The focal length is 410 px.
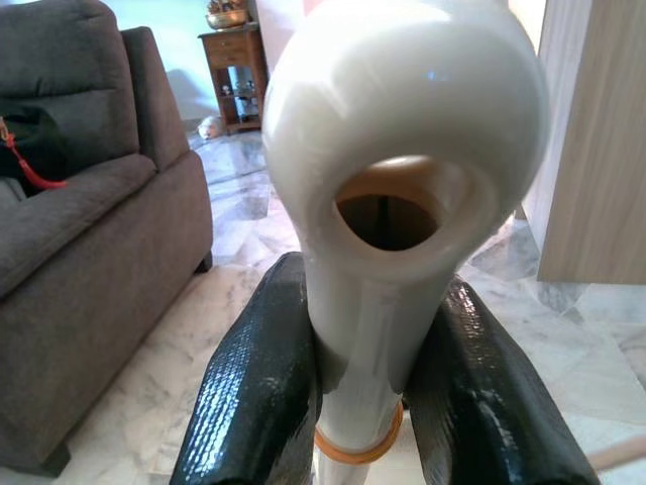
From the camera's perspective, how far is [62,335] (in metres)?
0.875

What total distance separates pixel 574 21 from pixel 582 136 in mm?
267

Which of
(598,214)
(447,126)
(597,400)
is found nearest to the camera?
(447,126)

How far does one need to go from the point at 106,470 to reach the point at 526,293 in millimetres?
1185

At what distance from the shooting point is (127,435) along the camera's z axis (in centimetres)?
99.1

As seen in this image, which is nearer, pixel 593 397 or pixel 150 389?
pixel 593 397

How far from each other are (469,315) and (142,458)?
1.090m

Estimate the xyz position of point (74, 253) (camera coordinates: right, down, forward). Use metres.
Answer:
(-0.548, 0.029, 0.894)

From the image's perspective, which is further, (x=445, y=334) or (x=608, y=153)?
(x=608, y=153)

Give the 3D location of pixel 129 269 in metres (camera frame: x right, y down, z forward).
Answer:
(-0.499, 0.075, 1.046)

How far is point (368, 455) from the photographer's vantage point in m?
0.101

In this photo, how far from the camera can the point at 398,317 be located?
62 mm

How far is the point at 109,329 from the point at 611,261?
1351 mm

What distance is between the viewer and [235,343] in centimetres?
6.4

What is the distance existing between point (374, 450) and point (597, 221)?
4.062ft

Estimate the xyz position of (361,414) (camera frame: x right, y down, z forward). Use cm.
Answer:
(0.8, 3.7, 8.6)

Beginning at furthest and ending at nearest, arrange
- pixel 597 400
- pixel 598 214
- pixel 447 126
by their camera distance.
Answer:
pixel 598 214 → pixel 597 400 → pixel 447 126

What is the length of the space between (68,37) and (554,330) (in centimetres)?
141.8

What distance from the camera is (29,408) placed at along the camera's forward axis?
2.716 ft

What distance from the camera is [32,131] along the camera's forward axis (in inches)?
37.51

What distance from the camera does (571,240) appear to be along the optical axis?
1.149 m

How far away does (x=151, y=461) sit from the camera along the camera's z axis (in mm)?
927
